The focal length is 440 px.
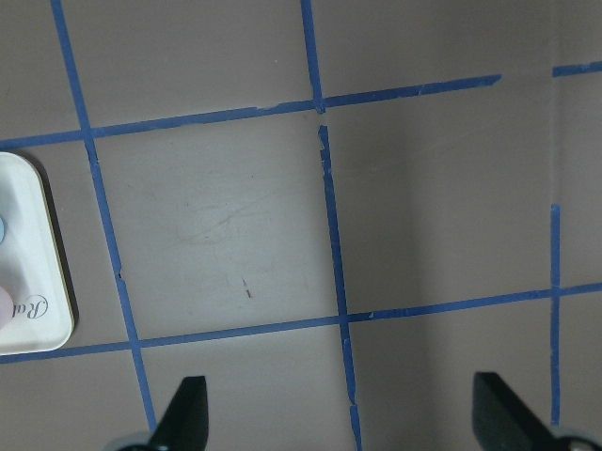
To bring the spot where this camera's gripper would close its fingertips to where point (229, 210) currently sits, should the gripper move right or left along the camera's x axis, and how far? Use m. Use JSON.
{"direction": "left", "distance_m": 0.092}

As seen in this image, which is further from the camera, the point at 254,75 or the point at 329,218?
the point at 329,218

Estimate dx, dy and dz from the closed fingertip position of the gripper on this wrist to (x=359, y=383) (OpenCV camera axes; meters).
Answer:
(0.054, 0.127, 0.354)

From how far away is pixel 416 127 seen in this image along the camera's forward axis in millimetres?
448

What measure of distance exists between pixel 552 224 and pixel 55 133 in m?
0.532

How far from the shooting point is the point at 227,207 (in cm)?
46.5

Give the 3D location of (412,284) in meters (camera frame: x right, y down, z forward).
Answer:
(0.121, 0.064, 0.487)

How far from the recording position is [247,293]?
488mm

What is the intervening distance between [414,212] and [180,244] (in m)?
0.255

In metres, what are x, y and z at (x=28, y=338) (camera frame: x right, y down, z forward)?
(-0.312, 0.127, 0.494)

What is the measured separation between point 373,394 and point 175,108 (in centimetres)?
39.1

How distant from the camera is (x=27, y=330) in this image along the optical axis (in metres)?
0.492

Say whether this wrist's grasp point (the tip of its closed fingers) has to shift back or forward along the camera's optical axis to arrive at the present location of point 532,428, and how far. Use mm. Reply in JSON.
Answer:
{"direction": "back", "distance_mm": 49}

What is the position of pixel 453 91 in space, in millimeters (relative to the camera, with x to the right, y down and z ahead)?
(152, -137, 440)

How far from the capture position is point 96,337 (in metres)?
0.498

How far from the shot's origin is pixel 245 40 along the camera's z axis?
0.427 m

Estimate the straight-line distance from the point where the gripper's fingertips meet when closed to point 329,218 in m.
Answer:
0.316

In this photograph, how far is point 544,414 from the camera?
52.7 centimetres

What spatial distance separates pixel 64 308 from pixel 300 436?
1.026 feet

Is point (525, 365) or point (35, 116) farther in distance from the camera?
point (525, 365)

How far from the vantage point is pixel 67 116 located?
0.442 m

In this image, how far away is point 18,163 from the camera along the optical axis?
0.448 m

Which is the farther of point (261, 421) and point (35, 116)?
point (261, 421)

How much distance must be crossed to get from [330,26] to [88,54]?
0.785 feet

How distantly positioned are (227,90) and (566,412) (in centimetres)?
54.3
